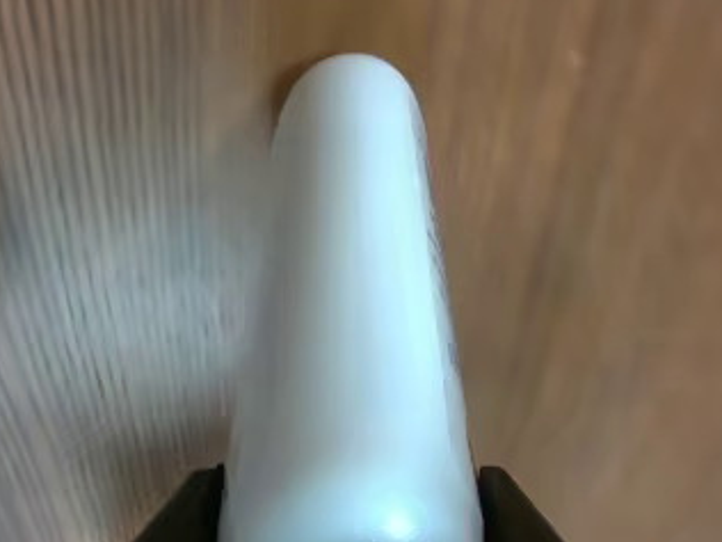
Please give distance of the spot at (337, 172) from the spot at (522, 60). (Unit: metres) Round it.
0.07 m.
How far into the scene is the spot at (279, 81), counting from the camera in metres? Round it.
0.15 m.
Which is nearest the camera out of the spot at (337, 172) and the spot at (387, 37)?
The spot at (337, 172).
Find the depth of the spot at (131, 241). (Unit: metres) Round it.
0.17 m.
How much distance separates the camera from the spot at (110, 81) in metres? Round it.
0.14 m.
camera to the spot at (26, 319) distance pls
(Unit: metres) Round it.
0.18 m.
I want to know how far the spot at (26, 319) is from the spot at (387, 37). (Unit: metres) Round it.
0.11 m.
